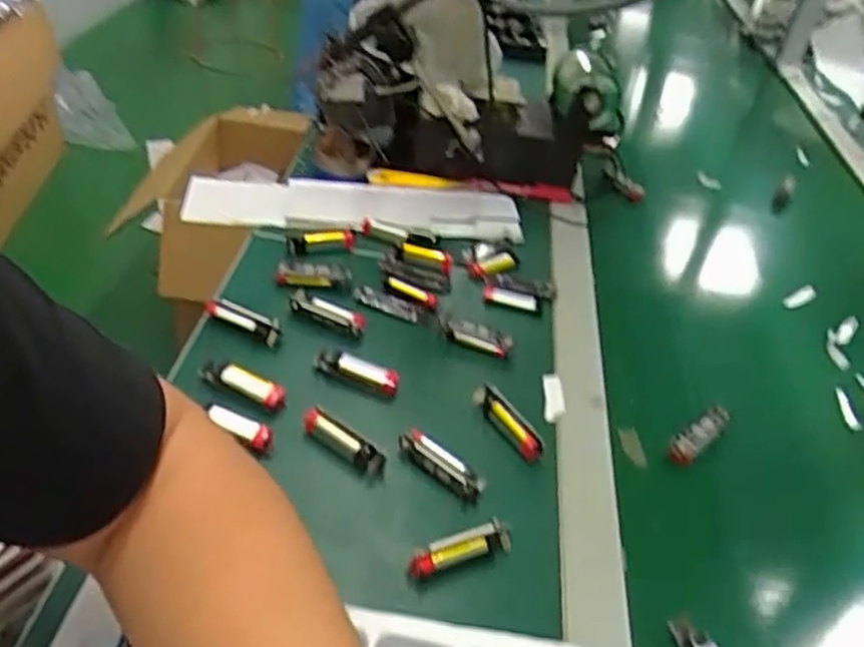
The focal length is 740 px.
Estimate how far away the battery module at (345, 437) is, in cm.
51.3
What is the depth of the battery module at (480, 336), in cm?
62.3
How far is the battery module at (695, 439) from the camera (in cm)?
57.7
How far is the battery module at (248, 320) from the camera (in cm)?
59.3
